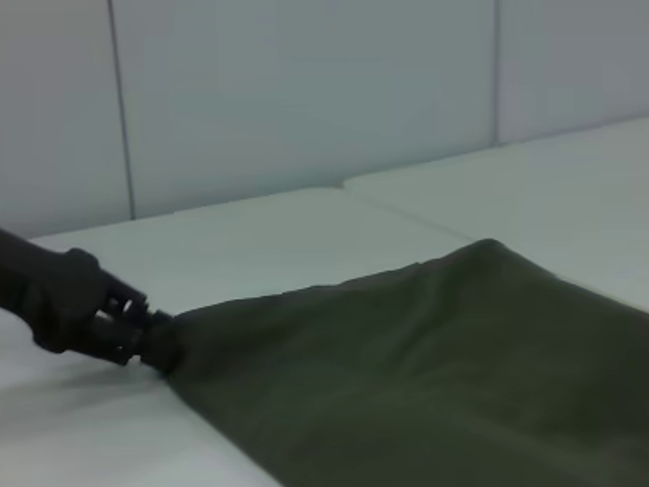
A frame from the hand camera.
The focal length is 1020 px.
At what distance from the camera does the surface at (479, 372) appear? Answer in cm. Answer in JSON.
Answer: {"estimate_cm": 56.2}
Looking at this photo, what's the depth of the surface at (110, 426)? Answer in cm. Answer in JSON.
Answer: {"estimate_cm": 53.8}
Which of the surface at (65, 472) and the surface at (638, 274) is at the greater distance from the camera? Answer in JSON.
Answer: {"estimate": "surface at (638, 274)"}
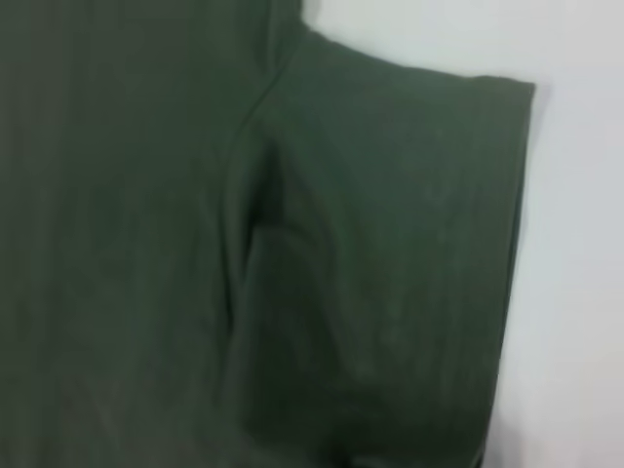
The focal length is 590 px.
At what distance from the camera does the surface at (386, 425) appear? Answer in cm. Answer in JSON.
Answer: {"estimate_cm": 22.4}
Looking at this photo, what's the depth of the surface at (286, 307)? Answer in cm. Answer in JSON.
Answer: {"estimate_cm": 24.1}
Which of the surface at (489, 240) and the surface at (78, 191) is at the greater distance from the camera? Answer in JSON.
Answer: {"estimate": "surface at (78, 191)"}
